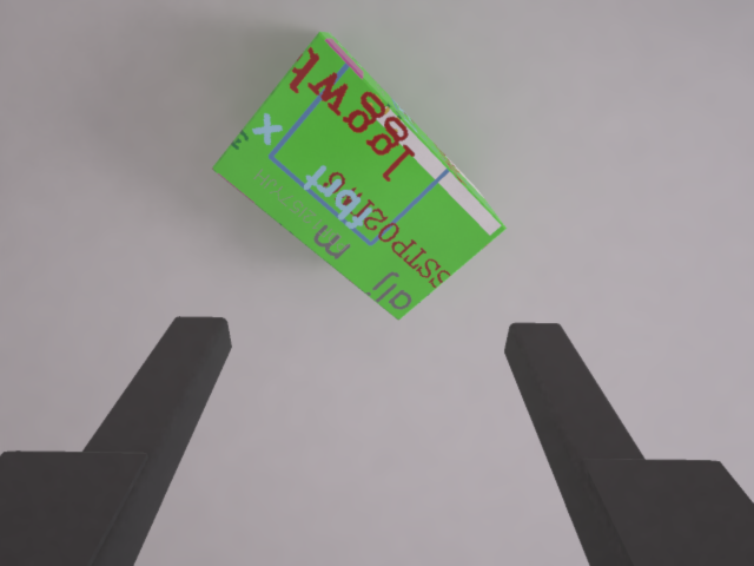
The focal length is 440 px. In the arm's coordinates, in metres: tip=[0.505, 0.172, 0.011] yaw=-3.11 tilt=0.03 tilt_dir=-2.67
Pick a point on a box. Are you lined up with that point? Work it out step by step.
Box: at (358, 181)
Where the gripper would land: (366, 222)
Error right in the picture: about -0.003 m
Error up in the picture: about 0.017 m
Picture right, in the arm's axes = (cos(yaw), sin(yaw)) = (cos(-3.11), sin(-3.11)) = (-1.000, -0.032)
Picture up, in the arm's axes = (-sin(yaw), cos(yaw)) = (0.032, -1.000)
Move = error right * picture right + error up * picture up = -0.003 * (-1.000, -0.032) + 0.017 * (0.032, -1.000) = (0.004, -0.017) m
New position = tip + move = (0.505, 0.172) + (0.004, -0.017) = (0.509, 0.155) m
Distance to move = sqrt(0.004^2 + (-0.017)^2) = 0.017 m
Lined up (within 0.02 m)? 0.017 < 0.02, so yes
